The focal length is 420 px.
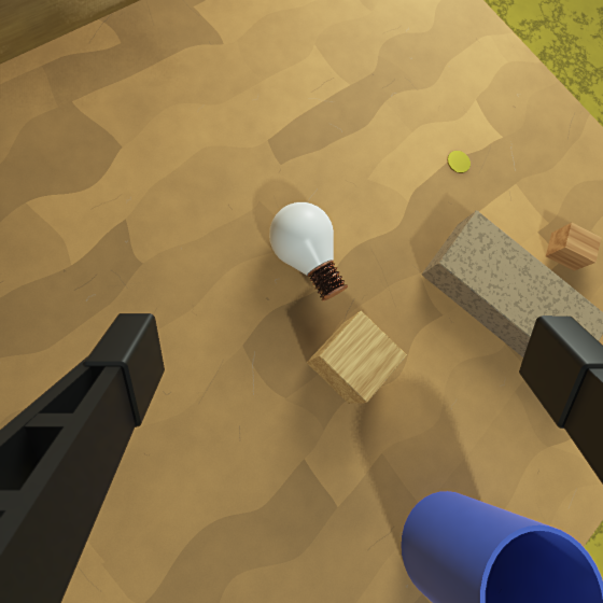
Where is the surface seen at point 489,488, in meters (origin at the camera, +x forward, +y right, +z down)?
(0.366, 0.163, 0.162)

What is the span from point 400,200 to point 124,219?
258 mm

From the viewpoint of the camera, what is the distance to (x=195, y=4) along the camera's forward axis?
43.1cm

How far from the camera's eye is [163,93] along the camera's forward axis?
0.40 metres

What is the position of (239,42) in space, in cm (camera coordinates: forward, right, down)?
(43.0, -6.3, -26.3)

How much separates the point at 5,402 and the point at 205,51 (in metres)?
0.36

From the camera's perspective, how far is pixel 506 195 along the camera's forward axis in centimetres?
44.5

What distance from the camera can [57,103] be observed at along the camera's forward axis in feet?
1.24

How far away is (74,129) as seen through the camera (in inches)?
14.80

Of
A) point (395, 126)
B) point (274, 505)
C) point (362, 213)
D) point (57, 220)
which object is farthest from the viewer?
point (395, 126)

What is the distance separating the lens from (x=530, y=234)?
17.28 inches

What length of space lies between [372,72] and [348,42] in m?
0.04

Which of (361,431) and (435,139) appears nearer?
(361,431)

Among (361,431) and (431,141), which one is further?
(431,141)

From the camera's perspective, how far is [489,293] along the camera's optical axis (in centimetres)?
37.3

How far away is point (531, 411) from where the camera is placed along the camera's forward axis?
39.1cm

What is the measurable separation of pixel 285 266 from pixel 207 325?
87mm

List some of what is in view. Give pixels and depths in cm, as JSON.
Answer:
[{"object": "bulb", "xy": [307, 246], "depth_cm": 33.8}, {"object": "mug", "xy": [470, 544], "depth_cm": 26.6}, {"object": "box", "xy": [504, 283], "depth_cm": 37.8}, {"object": "coin", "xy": [459, 162], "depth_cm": 44.2}, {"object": "block", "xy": [356, 359], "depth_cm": 32.1}]
